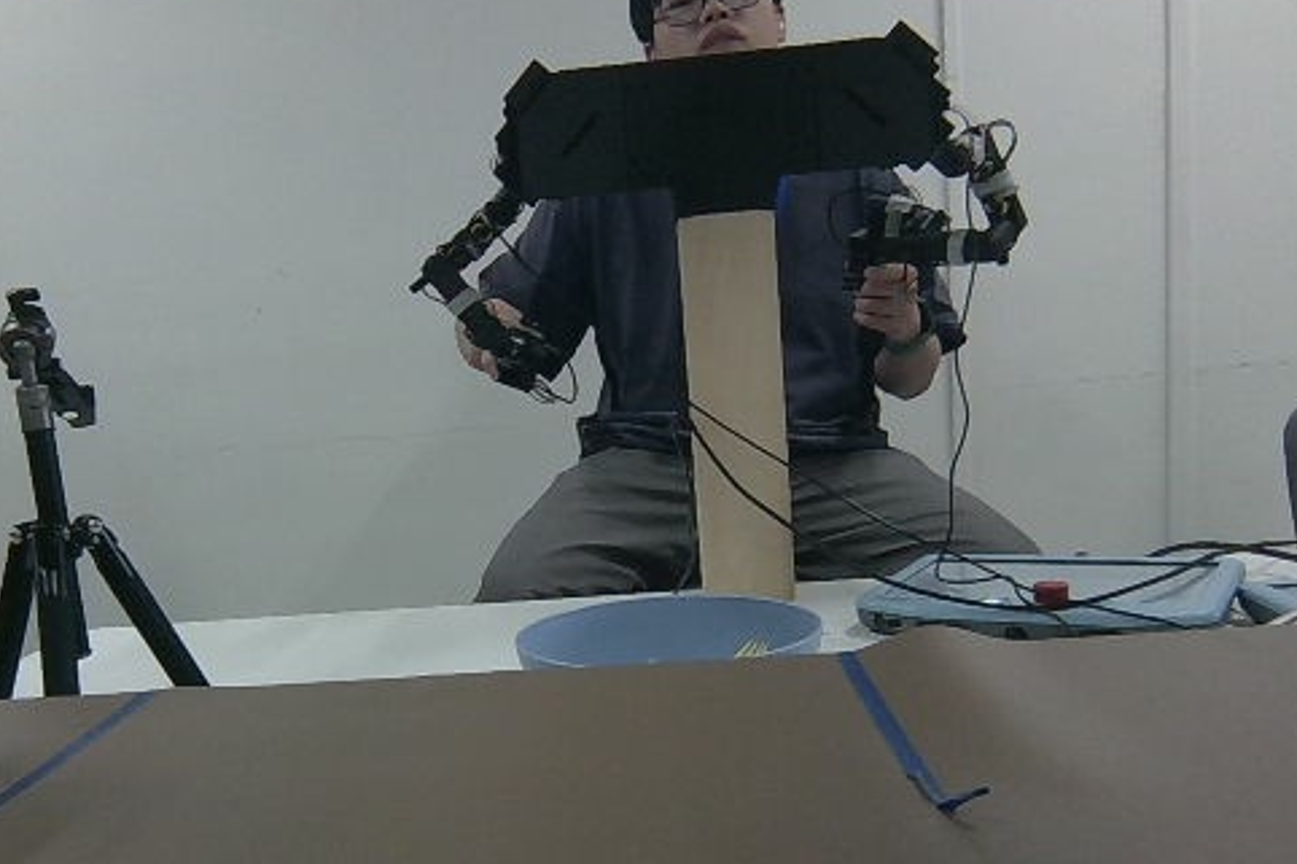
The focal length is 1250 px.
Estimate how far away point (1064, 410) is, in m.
2.517
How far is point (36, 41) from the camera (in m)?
2.488
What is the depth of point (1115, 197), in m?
2.442
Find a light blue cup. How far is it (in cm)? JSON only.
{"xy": [657, 628], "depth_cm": 88.4}
